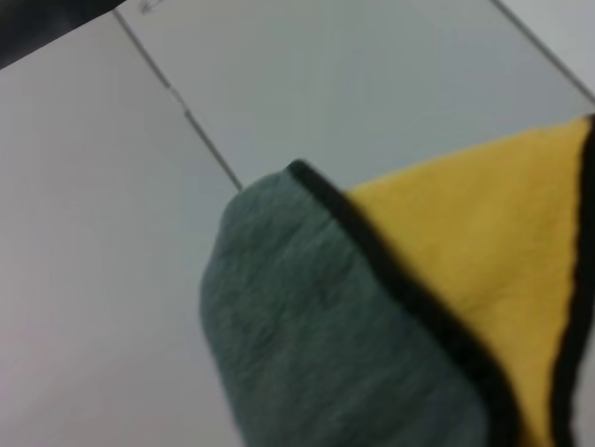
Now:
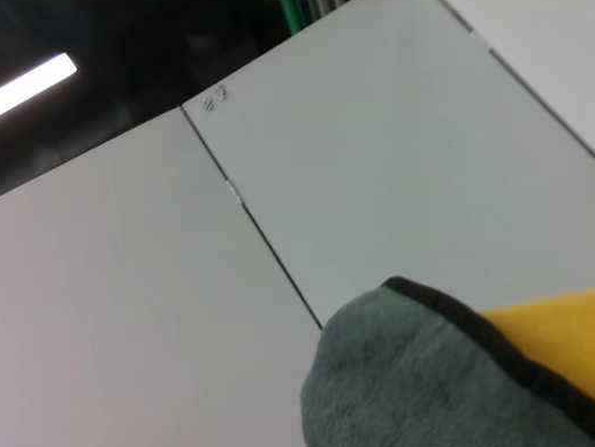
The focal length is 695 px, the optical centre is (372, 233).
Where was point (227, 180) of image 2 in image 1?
[168, 88]
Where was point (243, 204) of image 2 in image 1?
[187, 113]
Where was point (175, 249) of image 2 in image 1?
[116, 164]
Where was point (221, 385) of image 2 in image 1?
[172, 303]
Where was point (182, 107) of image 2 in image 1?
[115, 12]
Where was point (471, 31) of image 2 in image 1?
out of view
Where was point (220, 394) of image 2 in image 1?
[171, 312]
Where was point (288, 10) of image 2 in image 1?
out of view
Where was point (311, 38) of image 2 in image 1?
out of view
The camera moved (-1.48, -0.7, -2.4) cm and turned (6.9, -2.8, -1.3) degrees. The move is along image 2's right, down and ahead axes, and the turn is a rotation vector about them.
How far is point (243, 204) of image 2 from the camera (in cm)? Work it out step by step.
Same point in image 1: (187, 113)
Lens distortion: small
Corrected for the turn = (187, 113) rotated by (-6.9, 2.8, 1.3) degrees = (227, 195)
Shift in x = 227 - 243 = -16 px
Pixels from centre = 227 - 372 = -145 px
Depth = (focal length * move right - pixels from centre * move ahead) / shift = (695 * (-1.48) - (-145) * (-2.4)) / (-16) = (-1028.6 - 348) / (-16) = -1376.6 / (-16) = 86.0 cm
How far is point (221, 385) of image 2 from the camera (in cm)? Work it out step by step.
Same point in image 1: (172, 303)
Lens distortion: small
Corrected for the turn = (172, 303) rotated by (-6.9, 2.8, 1.3) degrees = (202, 383)
Shift in x = 202 - 221 = -19 px
Pixels from centre = 202 - 372 = -170 px
Depth = (focal length * move right - pixels from centre * move ahead) / shift = (695 * (-1.48) - (-170) * (-2.4)) / (-19) = (-1028.6 - 408) / (-19) = -1436.6 / (-19) = 75.6 cm
